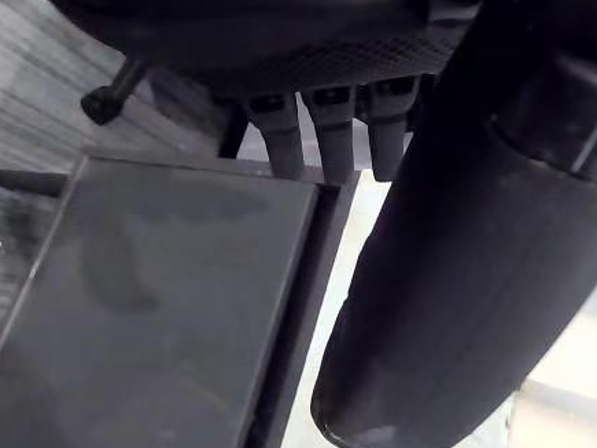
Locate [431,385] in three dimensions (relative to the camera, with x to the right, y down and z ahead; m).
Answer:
(0.020, 0.025, 0.062)

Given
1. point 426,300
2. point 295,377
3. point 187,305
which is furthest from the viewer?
point 187,305

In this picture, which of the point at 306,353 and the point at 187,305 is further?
the point at 187,305

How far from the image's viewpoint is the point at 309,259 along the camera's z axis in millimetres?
380

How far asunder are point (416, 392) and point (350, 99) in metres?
0.092

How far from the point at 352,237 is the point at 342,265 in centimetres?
3.1

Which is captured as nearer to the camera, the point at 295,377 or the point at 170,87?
the point at 295,377

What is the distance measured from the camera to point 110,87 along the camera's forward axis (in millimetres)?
837

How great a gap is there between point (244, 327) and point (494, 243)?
358mm

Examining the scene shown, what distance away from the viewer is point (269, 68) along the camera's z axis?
0.076 metres

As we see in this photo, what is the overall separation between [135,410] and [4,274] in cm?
52.7

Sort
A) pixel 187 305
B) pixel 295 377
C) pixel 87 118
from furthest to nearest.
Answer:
pixel 87 118
pixel 187 305
pixel 295 377

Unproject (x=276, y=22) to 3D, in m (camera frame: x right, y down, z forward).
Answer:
(-0.003, -0.026, 0.053)

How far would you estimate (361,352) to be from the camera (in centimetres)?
6.6

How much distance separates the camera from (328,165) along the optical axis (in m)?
0.168

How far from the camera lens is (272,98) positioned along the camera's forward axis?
123mm

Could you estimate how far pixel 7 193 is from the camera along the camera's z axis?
2.584ft

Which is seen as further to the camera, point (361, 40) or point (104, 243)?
point (104, 243)

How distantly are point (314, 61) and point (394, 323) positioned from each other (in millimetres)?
47

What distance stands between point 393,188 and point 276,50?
0.026 metres

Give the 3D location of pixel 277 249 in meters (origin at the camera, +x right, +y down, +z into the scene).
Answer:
(-0.018, 0.024, 0.399)

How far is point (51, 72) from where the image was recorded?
0.797 m

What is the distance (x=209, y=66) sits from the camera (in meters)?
0.067
